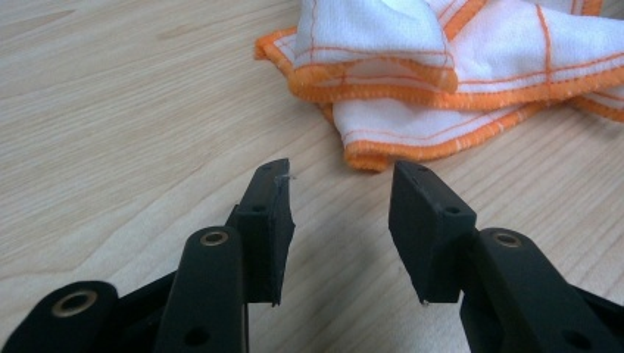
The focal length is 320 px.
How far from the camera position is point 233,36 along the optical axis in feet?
0.589

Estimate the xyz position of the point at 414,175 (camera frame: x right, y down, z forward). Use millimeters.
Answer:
(29, 0, 89)

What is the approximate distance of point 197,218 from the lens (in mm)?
125

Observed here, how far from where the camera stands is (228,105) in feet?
0.505

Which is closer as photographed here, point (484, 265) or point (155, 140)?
point (484, 265)

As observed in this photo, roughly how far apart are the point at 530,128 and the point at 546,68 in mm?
27

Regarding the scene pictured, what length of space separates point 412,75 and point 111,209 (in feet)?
0.430

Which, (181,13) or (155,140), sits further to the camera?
(181,13)

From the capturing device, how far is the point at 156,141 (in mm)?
143

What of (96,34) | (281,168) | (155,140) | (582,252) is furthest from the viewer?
(96,34)

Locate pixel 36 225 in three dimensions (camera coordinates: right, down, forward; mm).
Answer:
(-108, 19, 123)

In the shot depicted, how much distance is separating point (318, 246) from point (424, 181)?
5.0 cm

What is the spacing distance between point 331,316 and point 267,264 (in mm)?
45

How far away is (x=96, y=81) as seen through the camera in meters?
0.162

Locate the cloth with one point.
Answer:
(456,66)

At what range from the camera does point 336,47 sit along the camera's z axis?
0.105m

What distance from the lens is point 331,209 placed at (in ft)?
0.416

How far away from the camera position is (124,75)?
0.164 metres
